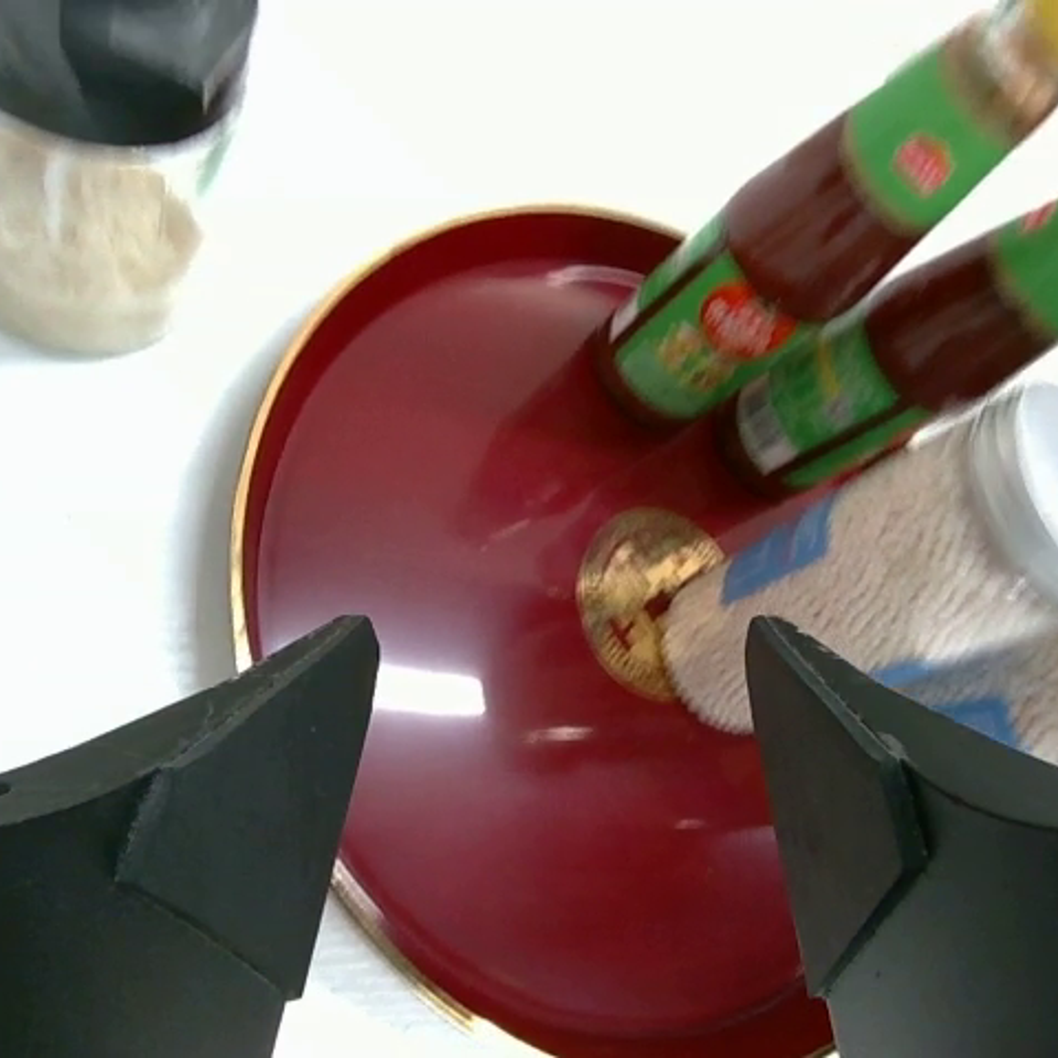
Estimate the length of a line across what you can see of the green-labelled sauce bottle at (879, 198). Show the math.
Actual size ≈ 4.1 cm
Edges: (820, 130), (917, 241)
Size in the image = √((917 - 820)² + (241 - 130)²) = 147 px
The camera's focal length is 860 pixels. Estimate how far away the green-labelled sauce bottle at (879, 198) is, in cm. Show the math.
Depth = focal length × actual size / size in the image = 860 × 4.1 / 147 = 24.0 cm
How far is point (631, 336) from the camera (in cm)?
30.7
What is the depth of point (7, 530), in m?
0.217
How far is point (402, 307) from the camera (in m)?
0.294
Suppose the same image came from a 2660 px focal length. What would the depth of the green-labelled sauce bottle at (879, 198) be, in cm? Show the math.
Depth = focal length × actual size / size in the image = 2660 × 4.1 / 147 = 74.2 cm
